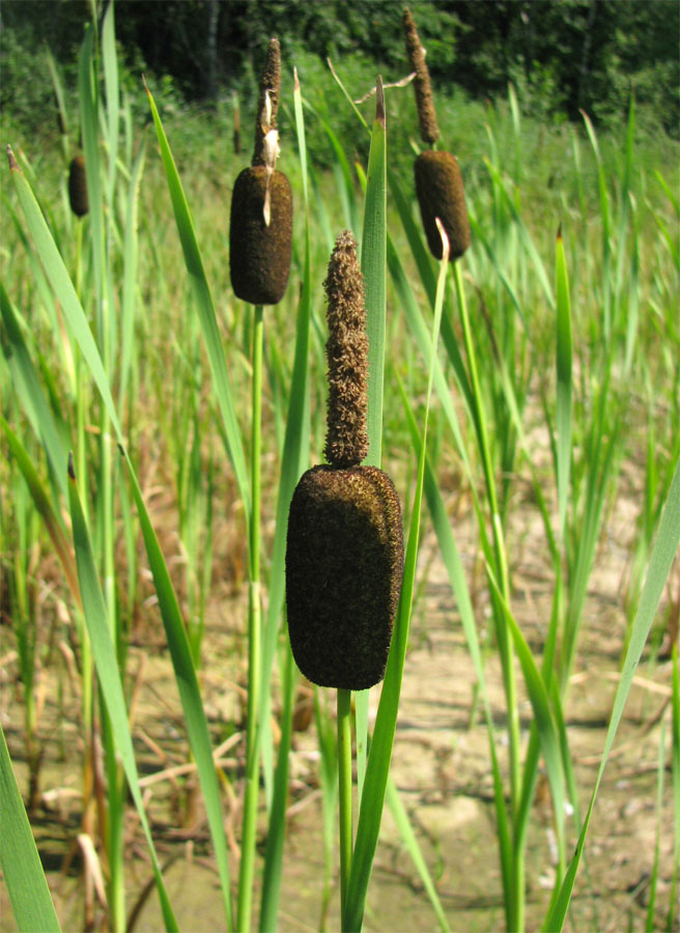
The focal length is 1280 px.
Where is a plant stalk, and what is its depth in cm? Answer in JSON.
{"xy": [344, 795], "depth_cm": 40.1}
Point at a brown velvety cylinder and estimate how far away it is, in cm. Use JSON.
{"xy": [344, 575], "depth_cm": 37.7}
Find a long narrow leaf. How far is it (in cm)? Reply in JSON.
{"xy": [205, 309], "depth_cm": 52.6}
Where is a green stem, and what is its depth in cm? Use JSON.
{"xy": [505, 589], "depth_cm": 68.6}
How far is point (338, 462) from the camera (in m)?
0.38
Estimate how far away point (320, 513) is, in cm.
37.3
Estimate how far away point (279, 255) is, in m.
0.55
